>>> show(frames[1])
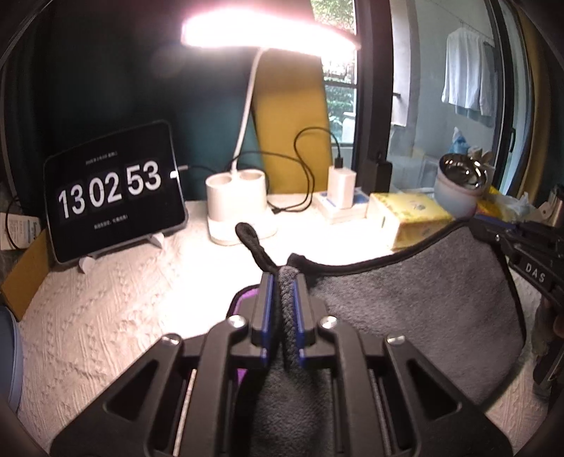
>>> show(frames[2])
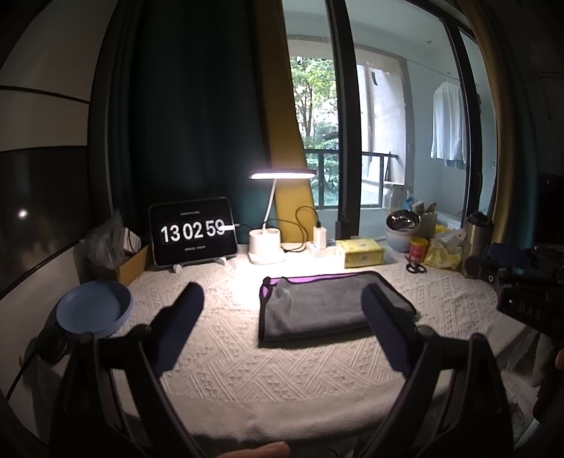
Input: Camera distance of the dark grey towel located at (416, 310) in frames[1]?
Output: Around 11.7 cm
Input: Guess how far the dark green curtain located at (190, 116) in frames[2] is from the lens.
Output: Around 54.4 cm
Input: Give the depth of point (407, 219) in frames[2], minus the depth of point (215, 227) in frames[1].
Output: 31.8 cm
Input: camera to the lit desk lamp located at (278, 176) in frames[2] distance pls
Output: Around 47.7 cm
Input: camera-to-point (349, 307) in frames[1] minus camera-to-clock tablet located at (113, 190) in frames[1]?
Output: Around -13.0 cm
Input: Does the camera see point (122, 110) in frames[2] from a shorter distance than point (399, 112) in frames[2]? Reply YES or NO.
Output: YES
